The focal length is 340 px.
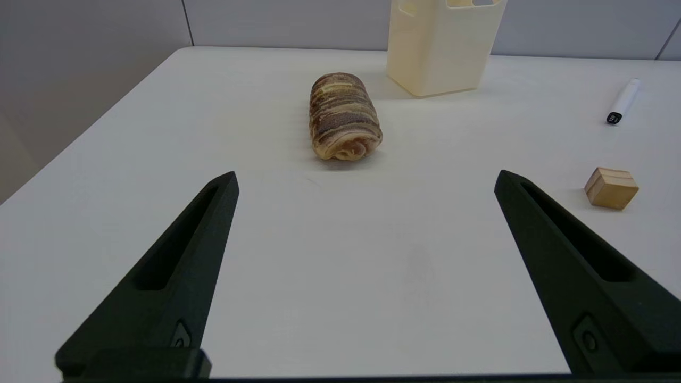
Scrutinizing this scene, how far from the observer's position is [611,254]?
80mm

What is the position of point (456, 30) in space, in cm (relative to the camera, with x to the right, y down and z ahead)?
(13.0, -19.4, 40.0)

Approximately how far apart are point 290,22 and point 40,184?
419 millimetres

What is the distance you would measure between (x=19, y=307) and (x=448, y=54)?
1.507 feet

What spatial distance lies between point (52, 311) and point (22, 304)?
0.073 feet

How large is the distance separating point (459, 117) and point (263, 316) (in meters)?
0.32

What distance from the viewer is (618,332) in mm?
67

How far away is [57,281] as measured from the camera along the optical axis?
0.23m

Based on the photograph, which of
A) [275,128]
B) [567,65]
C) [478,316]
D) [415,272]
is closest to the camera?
[478,316]

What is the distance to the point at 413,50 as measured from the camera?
424mm

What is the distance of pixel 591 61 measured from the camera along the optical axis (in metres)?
0.58

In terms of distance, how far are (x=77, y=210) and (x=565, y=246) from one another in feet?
1.12

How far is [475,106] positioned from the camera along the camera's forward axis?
437 millimetres

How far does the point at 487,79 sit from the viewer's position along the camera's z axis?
0.51 m

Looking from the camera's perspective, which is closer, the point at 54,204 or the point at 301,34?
the point at 54,204

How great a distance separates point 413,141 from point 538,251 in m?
0.29

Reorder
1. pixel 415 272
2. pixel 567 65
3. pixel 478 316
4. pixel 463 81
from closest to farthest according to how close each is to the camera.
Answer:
1. pixel 478 316
2. pixel 415 272
3. pixel 463 81
4. pixel 567 65

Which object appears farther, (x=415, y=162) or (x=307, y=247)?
(x=415, y=162)

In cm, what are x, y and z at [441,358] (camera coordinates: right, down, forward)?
(5.5, 9.3, 19.6)

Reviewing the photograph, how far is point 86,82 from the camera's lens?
2.042 feet

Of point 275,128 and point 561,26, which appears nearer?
point 275,128

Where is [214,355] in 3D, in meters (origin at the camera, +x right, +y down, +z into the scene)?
(-0.075, 0.091, 0.195)

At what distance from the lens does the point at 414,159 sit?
34.5cm
